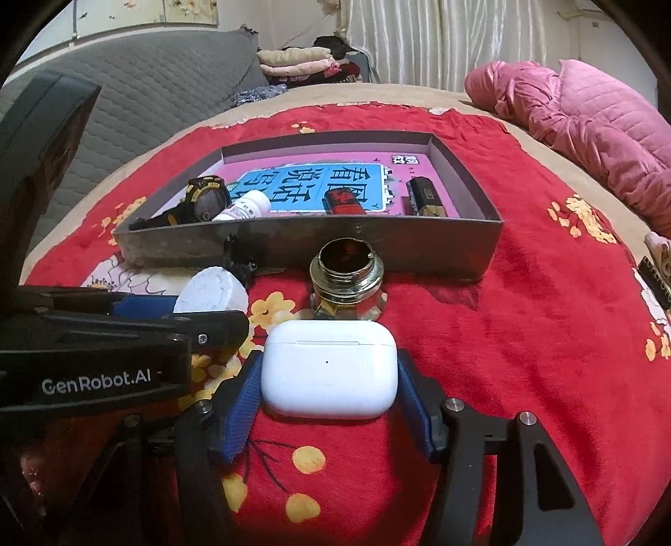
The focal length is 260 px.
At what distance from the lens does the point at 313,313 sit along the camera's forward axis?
5.55 inches

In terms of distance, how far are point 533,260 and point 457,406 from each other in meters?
0.136

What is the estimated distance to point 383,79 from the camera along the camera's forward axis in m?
1.972

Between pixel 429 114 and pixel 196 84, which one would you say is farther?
pixel 196 84

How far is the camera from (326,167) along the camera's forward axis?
0.887 feet

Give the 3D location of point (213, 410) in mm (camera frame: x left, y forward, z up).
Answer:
(39, 71, -40)

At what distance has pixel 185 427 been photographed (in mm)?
61

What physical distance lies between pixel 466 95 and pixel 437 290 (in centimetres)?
159.0

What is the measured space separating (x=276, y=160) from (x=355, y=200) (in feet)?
0.619

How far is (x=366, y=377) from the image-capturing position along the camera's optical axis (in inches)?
3.81

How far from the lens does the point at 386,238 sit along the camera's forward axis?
0.138m

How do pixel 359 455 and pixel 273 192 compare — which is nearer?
pixel 359 455

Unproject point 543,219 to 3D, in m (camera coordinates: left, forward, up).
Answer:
(-0.207, 0.183, 0.067)

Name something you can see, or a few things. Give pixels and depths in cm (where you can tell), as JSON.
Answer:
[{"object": "grey sofa", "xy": [147, 84]}, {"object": "white earbud case", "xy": [329, 374], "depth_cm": 9.9}]

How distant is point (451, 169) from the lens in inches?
8.42

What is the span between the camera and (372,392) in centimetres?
9.4

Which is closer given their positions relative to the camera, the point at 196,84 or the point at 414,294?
the point at 414,294

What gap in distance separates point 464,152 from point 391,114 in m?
0.233
